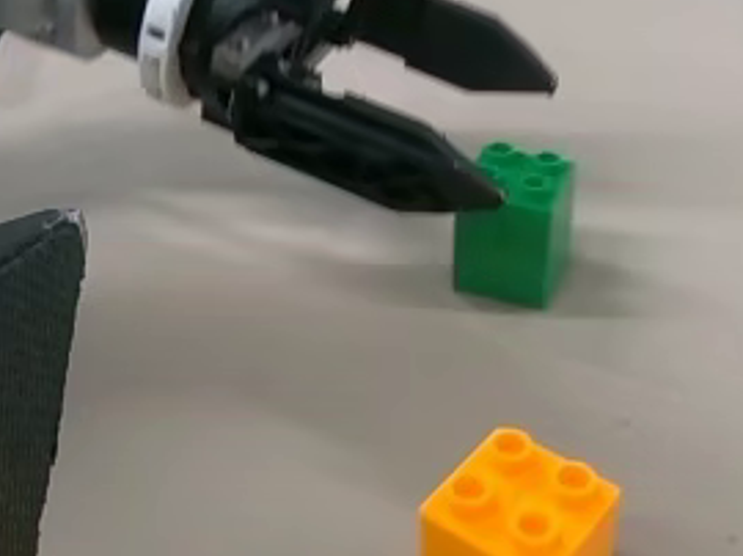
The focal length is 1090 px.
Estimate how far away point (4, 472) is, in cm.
7.9
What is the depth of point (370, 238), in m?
0.369
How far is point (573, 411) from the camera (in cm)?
29.5
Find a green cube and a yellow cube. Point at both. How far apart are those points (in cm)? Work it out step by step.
Green cube: at (510, 224), depth ≈ 32.5 cm
Yellow cube: at (518, 554), depth ≈ 21.1 cm
Offset in the image plane ≈ 5.7 cm
Depth offset = 32.5 - 21.1 = 11.4 cm
Distance = √(offset in the image plane² + depth offset²) = √(5.7² + 11.4²) = 12.7 cm
